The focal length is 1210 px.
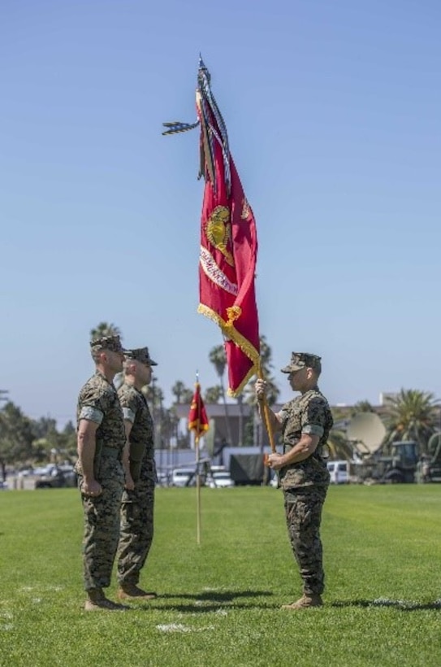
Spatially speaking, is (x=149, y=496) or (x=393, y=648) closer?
(x=393, y=648)

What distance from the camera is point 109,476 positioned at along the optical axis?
10227 millimetres

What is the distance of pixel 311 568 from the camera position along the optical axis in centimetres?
1008

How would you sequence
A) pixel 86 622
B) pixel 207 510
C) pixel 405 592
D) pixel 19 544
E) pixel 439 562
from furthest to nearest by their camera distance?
pixel 207 510
pixel 19 544
pixel 439 562
pixel 405 592
pixel 86 622

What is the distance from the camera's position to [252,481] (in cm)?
7594

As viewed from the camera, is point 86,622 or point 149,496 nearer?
point 86,622

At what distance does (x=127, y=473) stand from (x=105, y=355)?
1.25m

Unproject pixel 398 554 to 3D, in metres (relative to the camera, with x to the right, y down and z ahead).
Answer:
(2.33, 2.89, 15.89)

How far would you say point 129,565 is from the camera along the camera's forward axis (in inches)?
446

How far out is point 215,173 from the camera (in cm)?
1135

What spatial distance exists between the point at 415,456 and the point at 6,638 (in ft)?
206

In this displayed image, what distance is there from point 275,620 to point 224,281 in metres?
3.36

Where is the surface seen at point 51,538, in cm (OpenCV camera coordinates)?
(-294, 357, 2112)

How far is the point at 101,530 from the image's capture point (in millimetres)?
10133

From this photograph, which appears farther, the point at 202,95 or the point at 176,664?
the point at 202,95

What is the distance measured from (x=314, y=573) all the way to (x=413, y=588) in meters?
1.95

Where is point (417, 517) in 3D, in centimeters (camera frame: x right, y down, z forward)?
(431, 402, 2645)

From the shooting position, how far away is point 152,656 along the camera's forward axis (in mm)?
7805

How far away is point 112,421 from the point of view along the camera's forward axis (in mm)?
10320

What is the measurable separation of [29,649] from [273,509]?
24922 mm

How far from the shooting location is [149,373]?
1145 cm

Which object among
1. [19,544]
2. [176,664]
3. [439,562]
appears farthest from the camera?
[19,544]

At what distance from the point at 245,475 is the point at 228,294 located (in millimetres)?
65574
